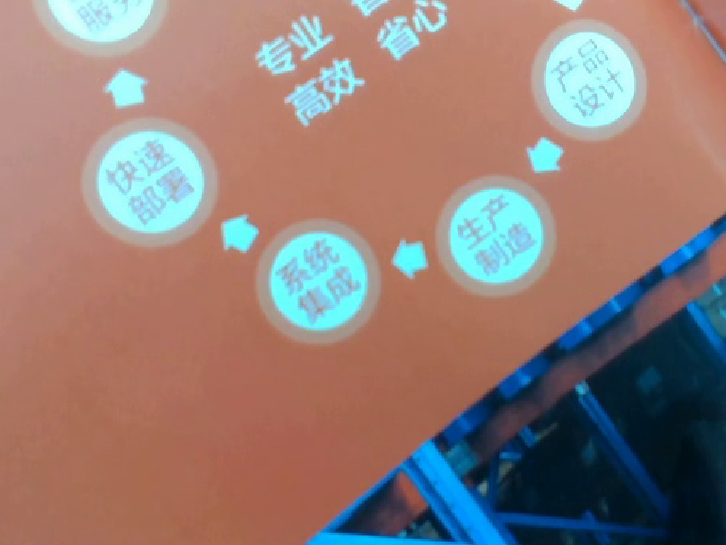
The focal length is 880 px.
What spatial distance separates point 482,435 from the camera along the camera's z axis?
127mm

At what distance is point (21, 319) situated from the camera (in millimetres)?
117

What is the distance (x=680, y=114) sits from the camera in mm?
133

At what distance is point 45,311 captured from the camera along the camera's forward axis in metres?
0.117

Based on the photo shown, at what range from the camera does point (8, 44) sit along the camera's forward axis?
0.119m

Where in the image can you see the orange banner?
[221, 393]

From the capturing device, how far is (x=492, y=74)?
127 mm

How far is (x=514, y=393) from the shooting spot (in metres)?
0.128
